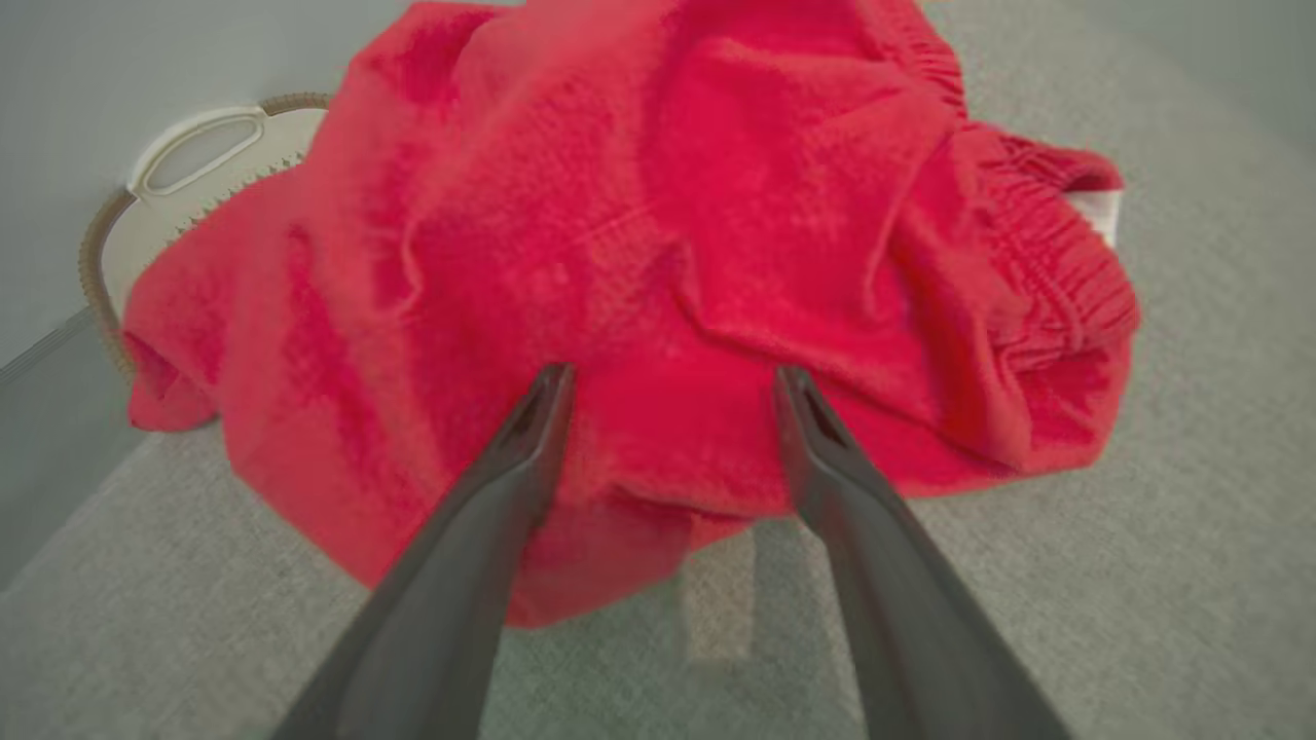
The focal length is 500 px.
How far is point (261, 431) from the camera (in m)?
0.101
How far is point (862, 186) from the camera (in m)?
0.099
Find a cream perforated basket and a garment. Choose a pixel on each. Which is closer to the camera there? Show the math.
Cream perforated basket: at (195, 153), depth ≈ 40.3 cm
Garment: at (658, 226), depth ≈ 10.9 cm
Compare the depths: 10.9 < 40.3
Closer: garment
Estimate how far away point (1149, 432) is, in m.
0.124
